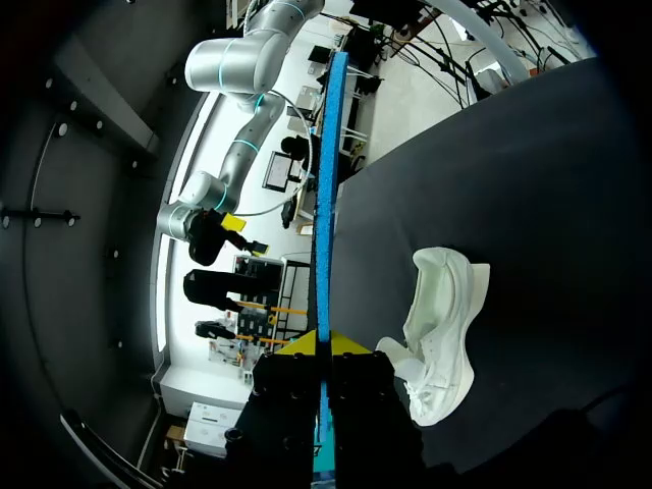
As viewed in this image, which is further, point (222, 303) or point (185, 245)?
point (185, 245)

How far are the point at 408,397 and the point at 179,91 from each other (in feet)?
13.623

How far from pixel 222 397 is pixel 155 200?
10.401ft

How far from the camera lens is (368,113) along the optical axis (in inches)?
113.19

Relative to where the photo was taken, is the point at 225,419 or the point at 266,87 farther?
the point at 225,419

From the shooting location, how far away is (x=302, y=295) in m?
3.325

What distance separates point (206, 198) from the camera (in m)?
0.512

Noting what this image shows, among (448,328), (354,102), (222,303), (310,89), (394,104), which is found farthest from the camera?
(354,102)

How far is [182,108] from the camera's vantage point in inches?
87.18

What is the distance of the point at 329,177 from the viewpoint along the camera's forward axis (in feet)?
0.229

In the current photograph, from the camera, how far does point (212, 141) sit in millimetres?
2789

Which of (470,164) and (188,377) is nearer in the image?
(470,164)

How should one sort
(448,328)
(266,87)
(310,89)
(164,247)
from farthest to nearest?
(310,89), (164,247), (266,87), (448,328)

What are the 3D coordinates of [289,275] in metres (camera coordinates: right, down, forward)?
(-0.533, 0.400, 3.279)

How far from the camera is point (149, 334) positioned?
2321 millimetres

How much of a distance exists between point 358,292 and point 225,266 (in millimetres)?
2791

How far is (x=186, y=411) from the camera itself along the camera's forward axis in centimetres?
208.4

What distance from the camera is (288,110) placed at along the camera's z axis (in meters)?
2.689

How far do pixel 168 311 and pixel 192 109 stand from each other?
3209 mm

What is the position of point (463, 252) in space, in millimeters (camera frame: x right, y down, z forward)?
(235, 4, 312)

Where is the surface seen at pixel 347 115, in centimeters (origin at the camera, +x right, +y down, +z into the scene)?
(43.2, -246.5, 339.8)

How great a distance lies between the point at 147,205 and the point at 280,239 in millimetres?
2127

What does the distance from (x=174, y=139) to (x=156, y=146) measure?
320 mm
